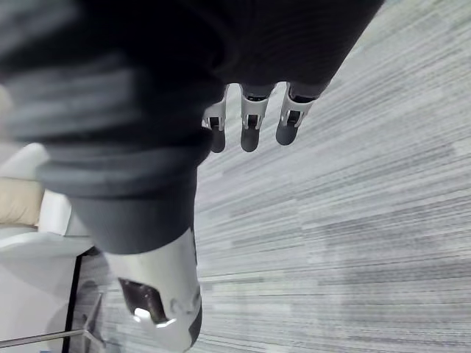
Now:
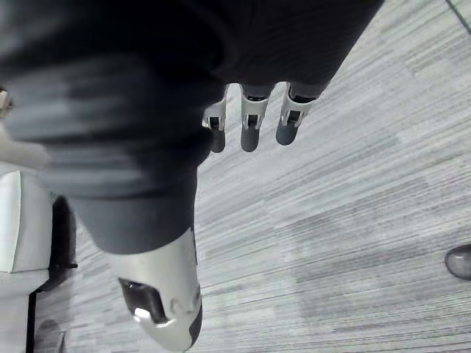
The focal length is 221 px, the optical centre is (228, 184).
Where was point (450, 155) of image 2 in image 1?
out of view
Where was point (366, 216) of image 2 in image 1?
[403, 229]
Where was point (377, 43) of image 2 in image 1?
[441, 42]
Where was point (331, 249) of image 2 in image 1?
[360, 258]
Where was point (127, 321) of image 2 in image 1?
hidden
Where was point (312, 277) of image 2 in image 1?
[335, 283]
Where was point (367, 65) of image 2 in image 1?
[428, 66]
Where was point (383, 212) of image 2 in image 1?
[423, 227]
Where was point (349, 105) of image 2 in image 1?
[402, 108]
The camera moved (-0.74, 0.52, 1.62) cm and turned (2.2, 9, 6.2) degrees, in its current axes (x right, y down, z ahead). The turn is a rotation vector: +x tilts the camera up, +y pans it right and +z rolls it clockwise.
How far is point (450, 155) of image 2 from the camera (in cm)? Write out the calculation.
In image 1: out of view, so can't triangulate
Estimated depth ≈ 44.0 cm
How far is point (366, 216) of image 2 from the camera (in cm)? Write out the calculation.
In image 1: (403, 229)
Lens distortion: small
Without the rotation = (403, 229) rotated by (-2.2, -9, -6.2) degrees = (357, 217)
Parallax in x = 357 − 366 = -9 px, too small to triangulate
Estimated depth ≈ 51.2 cm
